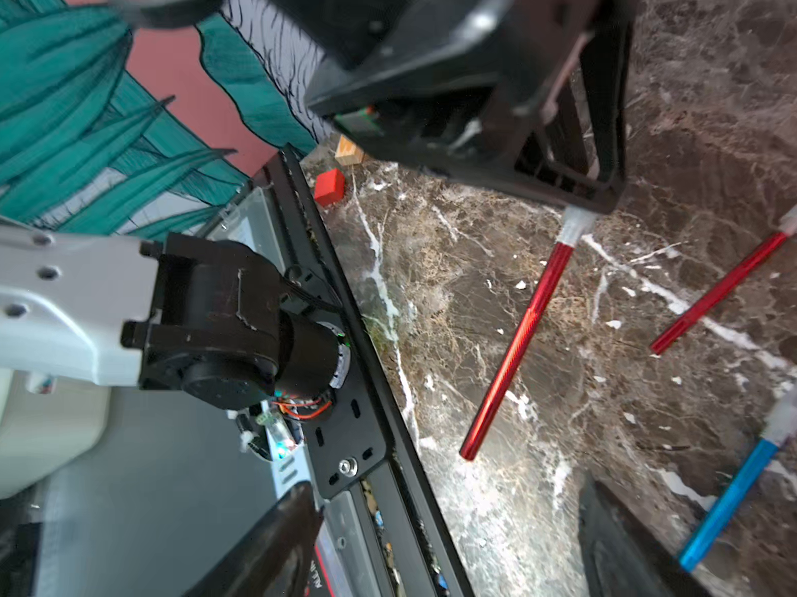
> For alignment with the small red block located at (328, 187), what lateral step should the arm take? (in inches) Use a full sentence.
I need to move sideways to line up with the small red block located at (328, 187), and the move is 5.1 inches to the left.
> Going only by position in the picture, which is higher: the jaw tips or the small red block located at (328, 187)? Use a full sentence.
The small red block located at (328, 187) is higher in the picture.
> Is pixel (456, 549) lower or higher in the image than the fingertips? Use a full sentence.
In the image, pixel (456, 549) appears lower than the fingertips.
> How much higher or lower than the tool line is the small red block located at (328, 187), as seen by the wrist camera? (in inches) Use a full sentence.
Relative to where the jaws point in the wrist view, the small red block located at (328, 187) is 0.9 inches up.
